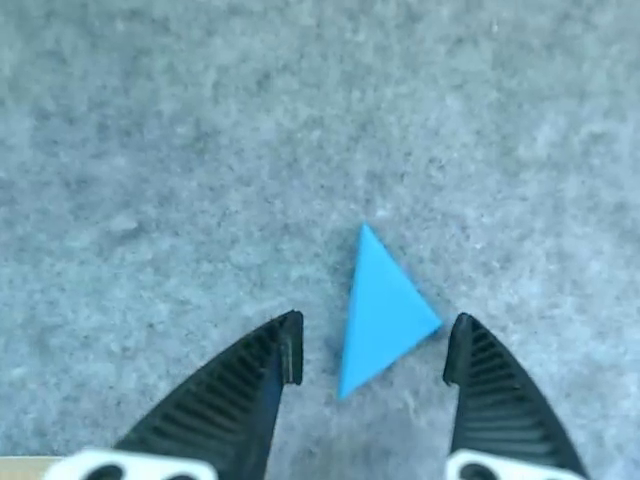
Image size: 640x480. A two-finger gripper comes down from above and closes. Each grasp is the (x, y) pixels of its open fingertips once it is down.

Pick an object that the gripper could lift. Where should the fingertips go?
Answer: [[309, 300], [477, 326]]

